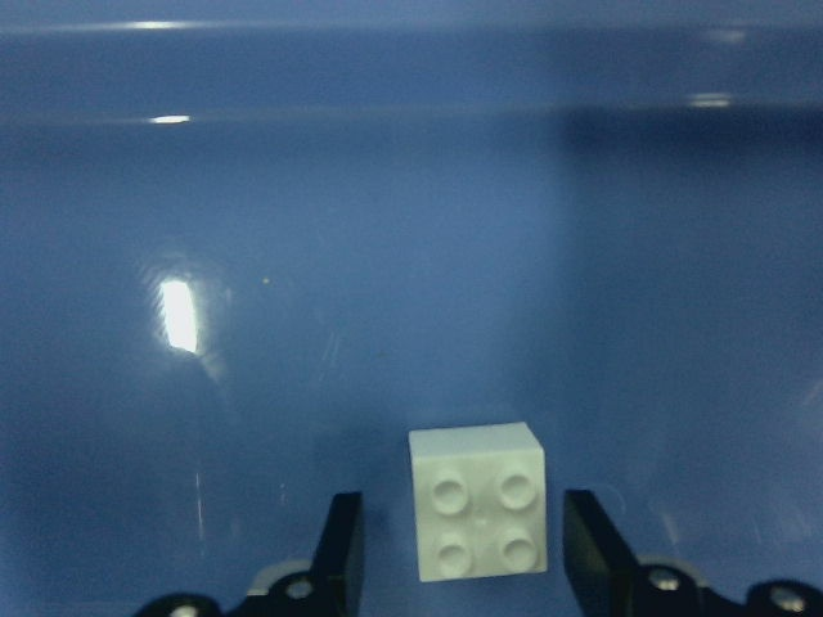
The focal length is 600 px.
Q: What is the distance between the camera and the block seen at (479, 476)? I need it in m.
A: Approximately 0.142 m
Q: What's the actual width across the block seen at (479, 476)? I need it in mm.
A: Approximately 31 mm
